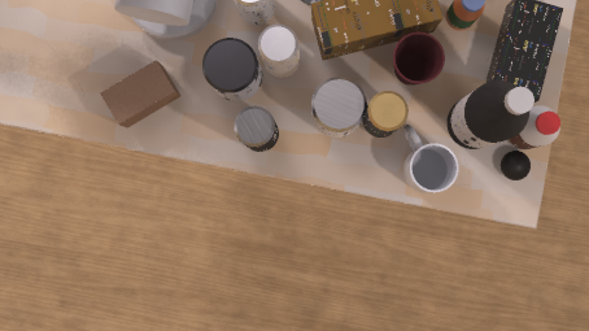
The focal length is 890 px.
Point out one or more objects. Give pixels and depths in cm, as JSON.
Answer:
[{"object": "box", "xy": [526, 43], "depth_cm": 120.4}, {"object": "cup", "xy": [418, 59], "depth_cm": 127.5}, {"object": "bottle", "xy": [537, 129], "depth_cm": 113.4}]

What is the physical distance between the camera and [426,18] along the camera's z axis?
118.1 centimetres

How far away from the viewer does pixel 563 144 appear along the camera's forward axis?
219.1 centimetres

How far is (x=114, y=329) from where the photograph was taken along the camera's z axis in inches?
86.57

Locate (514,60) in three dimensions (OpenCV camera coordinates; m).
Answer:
(0.303, -0.145, 1.204)

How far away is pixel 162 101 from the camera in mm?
1248

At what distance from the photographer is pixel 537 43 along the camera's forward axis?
1204 millimetres

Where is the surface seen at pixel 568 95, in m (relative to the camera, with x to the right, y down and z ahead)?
(0.691, -0.177, 2.195)

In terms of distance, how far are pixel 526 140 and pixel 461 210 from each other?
153 millimetres

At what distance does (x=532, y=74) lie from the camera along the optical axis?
3.945 ft

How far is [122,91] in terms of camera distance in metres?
1.228

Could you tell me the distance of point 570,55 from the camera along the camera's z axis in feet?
7.214
